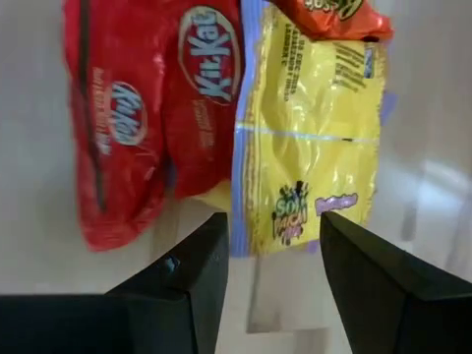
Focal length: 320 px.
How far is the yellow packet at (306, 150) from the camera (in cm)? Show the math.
True span ≈ 7.3 cm
Edge pixels: (299, 246), (316, 41)
Apparent span = √((316 - 299)² + (246 - 41)²) = 206 px
Depth = focal length · true span / apparent span = 320 · 7.3 / 206 = 11.3 cm
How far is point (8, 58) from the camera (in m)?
0.102
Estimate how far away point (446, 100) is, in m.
0.166
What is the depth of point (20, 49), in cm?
10.3
